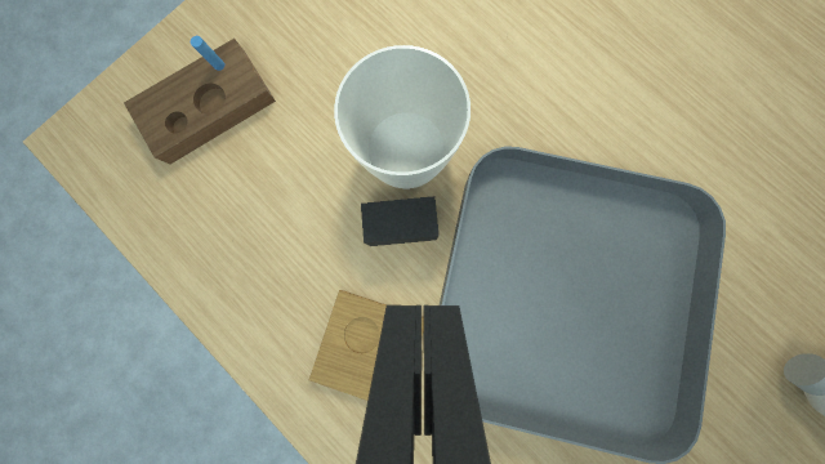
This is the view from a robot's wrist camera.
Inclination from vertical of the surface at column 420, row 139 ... 90°
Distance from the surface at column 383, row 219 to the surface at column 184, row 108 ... 22.0 centimetres
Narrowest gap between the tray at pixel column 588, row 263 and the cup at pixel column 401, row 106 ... 2.2 centimetres
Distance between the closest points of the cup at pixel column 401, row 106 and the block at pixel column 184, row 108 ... 9.8 centimetres
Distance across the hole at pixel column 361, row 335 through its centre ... 3.2 centimetres
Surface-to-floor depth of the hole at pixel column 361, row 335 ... 0.3 centimetres
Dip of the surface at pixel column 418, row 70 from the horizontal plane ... 84°
